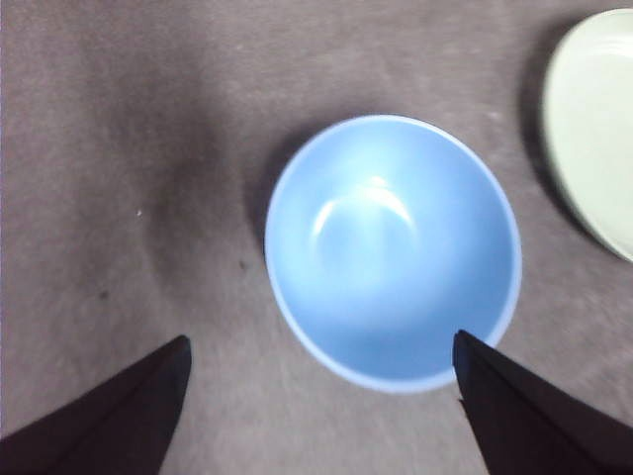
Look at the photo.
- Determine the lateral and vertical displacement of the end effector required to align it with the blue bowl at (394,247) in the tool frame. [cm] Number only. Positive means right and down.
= (+4.2, +3.2)
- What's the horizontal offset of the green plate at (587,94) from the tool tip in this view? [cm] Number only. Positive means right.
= +19.6
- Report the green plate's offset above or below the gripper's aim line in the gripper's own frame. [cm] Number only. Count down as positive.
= -5.4
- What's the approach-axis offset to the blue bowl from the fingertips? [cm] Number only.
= 15.3
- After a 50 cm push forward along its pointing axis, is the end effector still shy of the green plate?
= No
